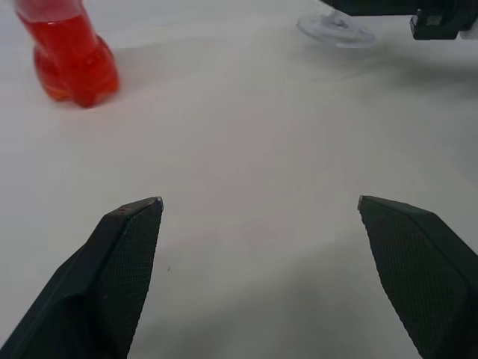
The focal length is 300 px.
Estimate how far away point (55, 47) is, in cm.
19.1
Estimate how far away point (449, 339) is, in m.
0.062
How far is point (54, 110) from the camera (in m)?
0.230
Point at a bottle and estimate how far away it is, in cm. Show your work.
Location: (66, 55)
Endpoints: (34, 60), (101, 37)
Span in the image = sqrt((101 - 34)^2 + (60 - 37)^2) = 71 px
True span: about 4.9 cm
Distance from the camera = focal length * true span / span in the image = 300 * 4.9 / 71 = 20.7 cm
